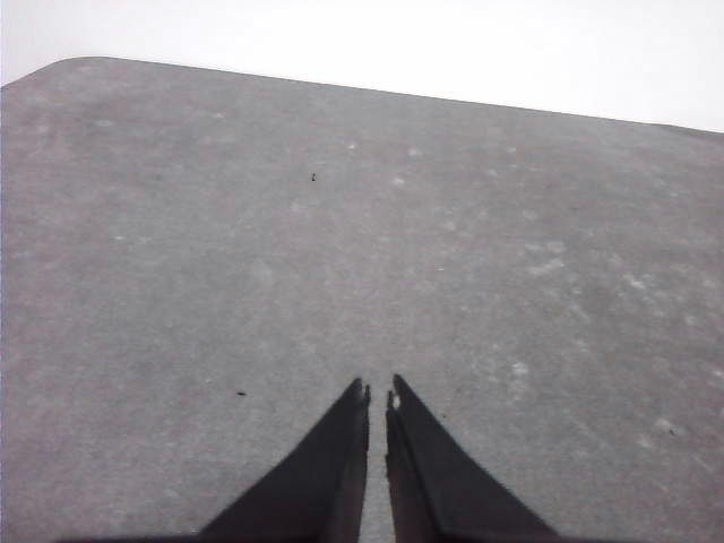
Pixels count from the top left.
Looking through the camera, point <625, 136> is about 66.1cm away.
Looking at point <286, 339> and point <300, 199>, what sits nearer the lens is point <286, 339>.
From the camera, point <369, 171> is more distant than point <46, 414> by 25.5cm.
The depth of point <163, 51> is 67.4cm.
